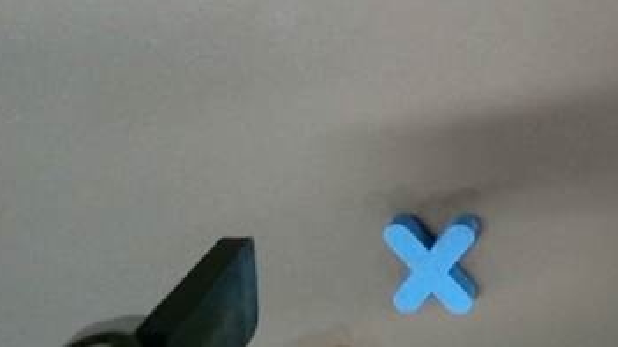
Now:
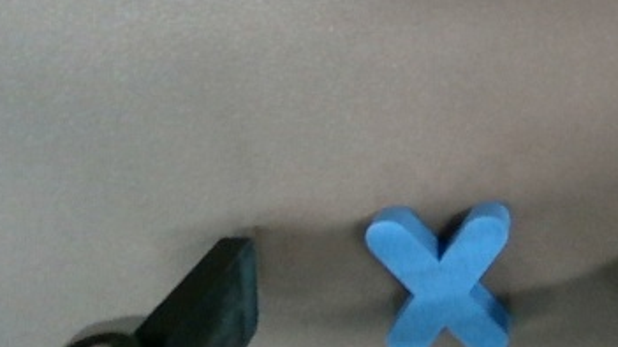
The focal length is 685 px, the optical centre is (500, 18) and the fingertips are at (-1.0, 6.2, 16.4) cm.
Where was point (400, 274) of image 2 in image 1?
[403, 257]
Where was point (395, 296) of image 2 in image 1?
[398, 269]
